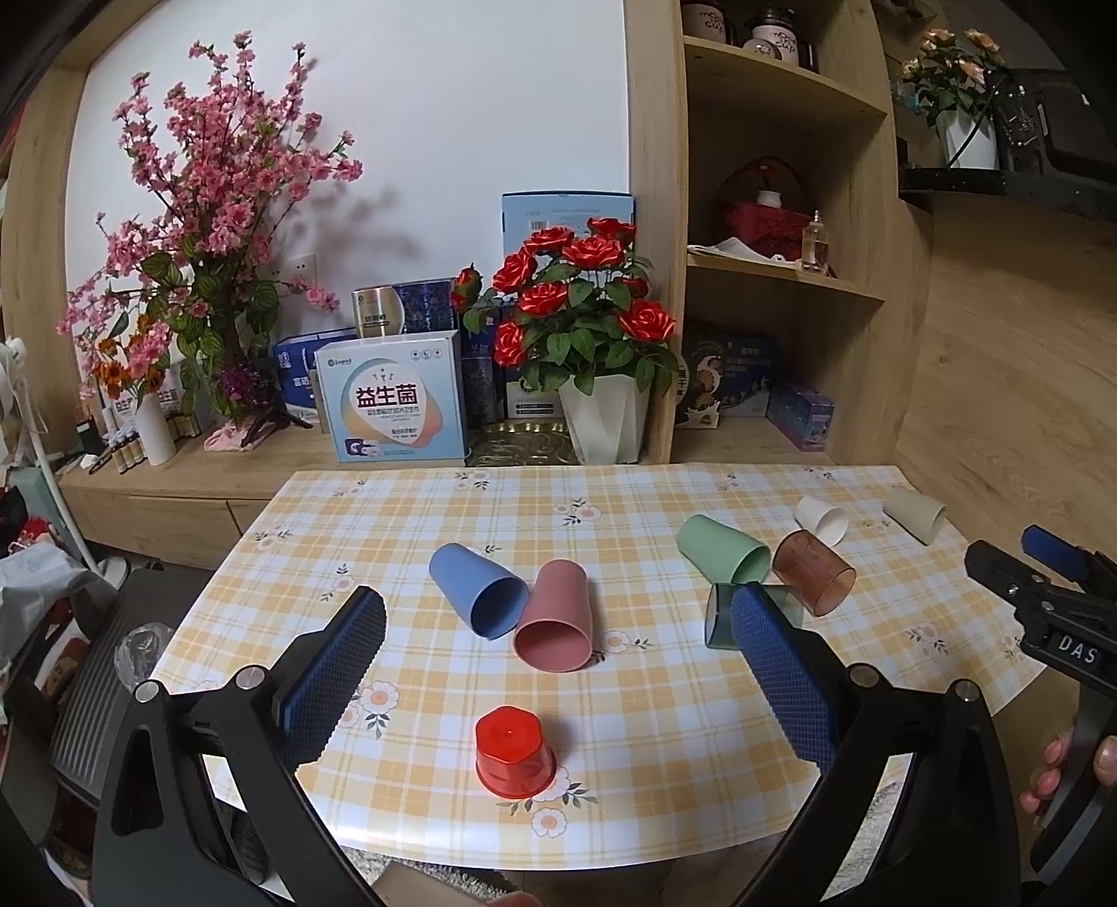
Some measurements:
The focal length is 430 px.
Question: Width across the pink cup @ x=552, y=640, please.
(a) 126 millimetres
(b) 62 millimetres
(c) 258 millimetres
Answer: b

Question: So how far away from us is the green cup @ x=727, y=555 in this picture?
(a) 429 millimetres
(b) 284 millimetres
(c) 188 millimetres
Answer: a

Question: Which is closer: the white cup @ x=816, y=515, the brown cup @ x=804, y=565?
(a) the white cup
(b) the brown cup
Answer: b

